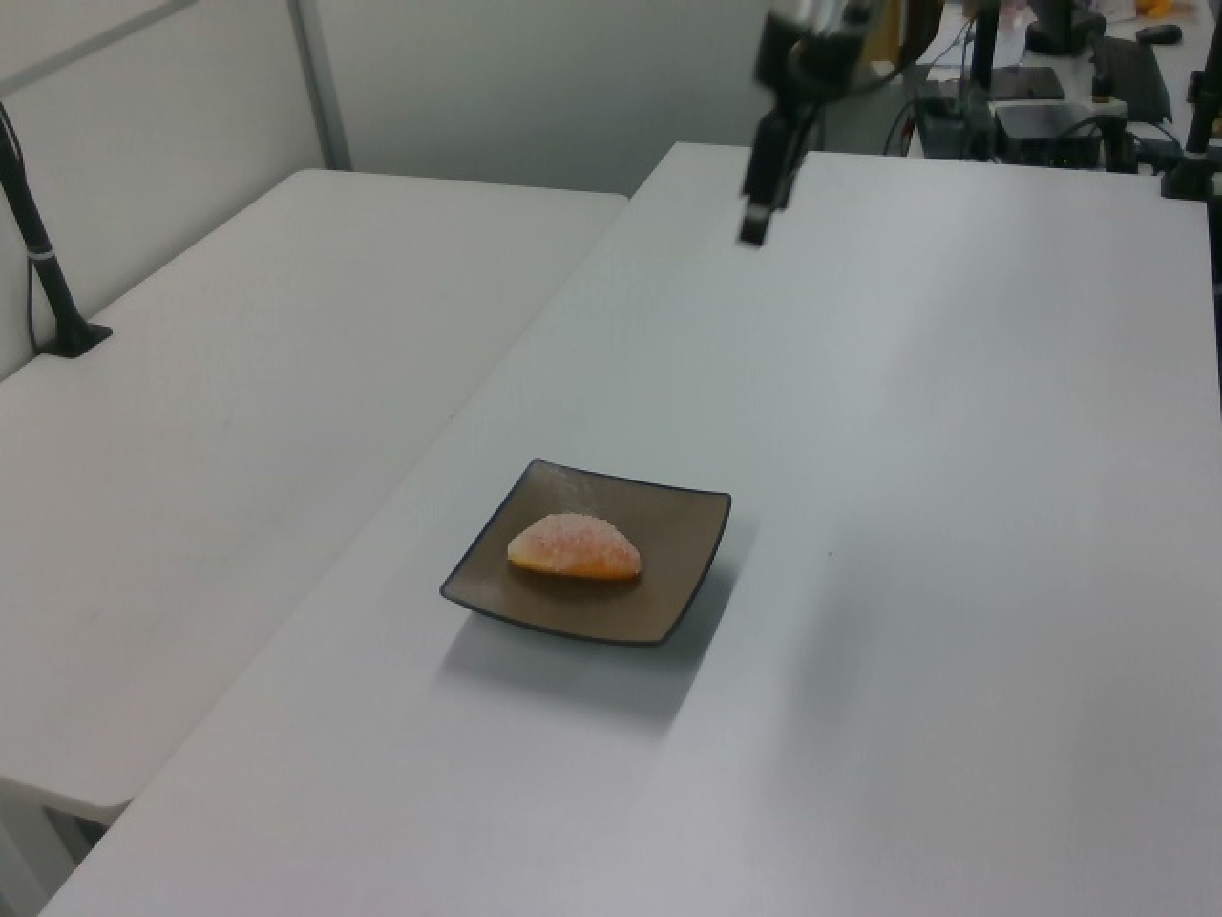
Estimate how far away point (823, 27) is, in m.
0.84
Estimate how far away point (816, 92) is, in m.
0.86
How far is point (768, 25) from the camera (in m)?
0.86
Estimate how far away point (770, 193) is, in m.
0.87
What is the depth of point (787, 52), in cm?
85.0
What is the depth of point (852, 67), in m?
0.87
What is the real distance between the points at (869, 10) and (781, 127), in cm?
10.0
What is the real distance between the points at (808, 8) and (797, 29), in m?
0.04
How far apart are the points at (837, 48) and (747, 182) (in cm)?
11.3
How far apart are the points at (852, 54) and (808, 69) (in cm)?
3.6
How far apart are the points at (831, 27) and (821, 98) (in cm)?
5.0
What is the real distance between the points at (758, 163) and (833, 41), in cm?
10.1
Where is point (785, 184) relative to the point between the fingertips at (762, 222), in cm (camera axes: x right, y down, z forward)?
2.2, -3.7, 2.2
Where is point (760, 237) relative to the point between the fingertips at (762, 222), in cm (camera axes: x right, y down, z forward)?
-0.7, 2.1, -4.6
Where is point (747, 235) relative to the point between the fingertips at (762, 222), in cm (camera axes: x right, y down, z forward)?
-1.8, 2.1, -5.0
